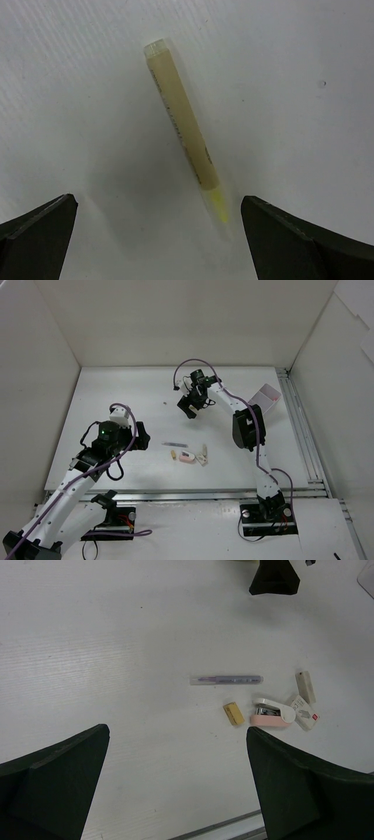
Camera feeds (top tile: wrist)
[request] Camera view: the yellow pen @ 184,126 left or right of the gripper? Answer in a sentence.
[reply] Pretty sure it's right.
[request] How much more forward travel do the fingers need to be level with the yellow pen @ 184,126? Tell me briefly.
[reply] Close to 28 millimetres.
